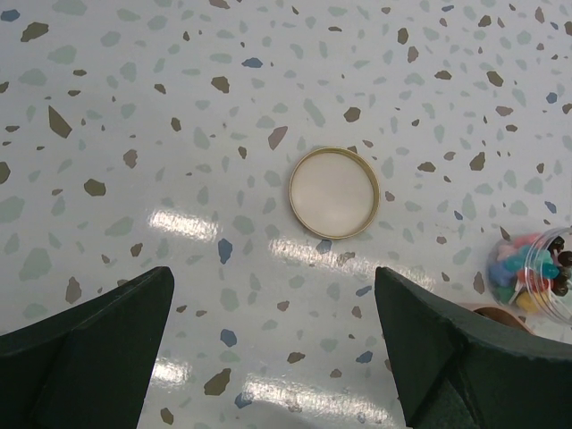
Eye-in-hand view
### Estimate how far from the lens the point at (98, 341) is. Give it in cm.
Somewhere near 9.0 centimeters.

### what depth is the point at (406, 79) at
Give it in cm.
Somewhere near 36.2 centimeters.

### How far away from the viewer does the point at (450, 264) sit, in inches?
13.1 inches or so.

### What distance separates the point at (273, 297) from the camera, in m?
Depth: 0.303 meters.

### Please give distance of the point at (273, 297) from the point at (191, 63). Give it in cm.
About 23.2 centimeters.

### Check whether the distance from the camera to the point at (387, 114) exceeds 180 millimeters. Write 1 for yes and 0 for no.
1

